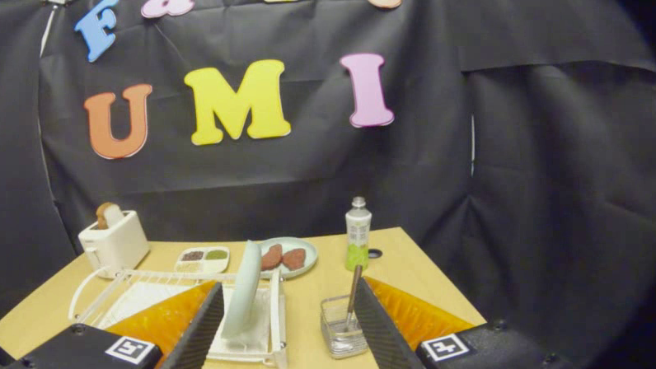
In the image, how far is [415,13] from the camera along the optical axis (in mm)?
793

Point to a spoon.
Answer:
(352, 297)

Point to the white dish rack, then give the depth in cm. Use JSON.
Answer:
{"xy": [143, 287], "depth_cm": 48.6}

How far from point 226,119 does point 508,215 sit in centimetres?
108.0

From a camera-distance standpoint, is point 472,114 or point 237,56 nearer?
point 237,56

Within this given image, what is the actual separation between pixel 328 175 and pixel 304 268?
39.6 cm

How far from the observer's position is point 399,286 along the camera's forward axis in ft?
1.842

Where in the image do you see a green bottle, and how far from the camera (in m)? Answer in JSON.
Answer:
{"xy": [358, 233], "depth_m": 0.621}

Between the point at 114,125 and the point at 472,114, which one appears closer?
the point at 114,125

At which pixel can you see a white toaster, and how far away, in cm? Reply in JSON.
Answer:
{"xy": [115, 240], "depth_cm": 51.7}

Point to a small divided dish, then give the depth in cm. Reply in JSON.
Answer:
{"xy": [203, 259], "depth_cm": 65.3}

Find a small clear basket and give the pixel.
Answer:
[342,329]

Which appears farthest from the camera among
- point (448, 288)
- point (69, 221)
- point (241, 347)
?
point (69, 221)

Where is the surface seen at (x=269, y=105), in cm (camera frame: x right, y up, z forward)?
(-18.7, 29.8, 81.7)

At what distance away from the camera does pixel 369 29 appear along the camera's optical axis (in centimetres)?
79.9

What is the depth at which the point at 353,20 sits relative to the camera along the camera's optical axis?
780mm

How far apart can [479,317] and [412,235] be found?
61.9 cm

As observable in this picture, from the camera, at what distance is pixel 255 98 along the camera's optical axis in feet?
2.635

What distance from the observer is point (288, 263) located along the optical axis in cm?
65.3

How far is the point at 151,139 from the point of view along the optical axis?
2.492 feet

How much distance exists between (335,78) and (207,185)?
0.607 metres

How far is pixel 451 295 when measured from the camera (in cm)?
49.5

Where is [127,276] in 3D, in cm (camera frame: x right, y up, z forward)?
(-52.0, -29.2, 51.4)
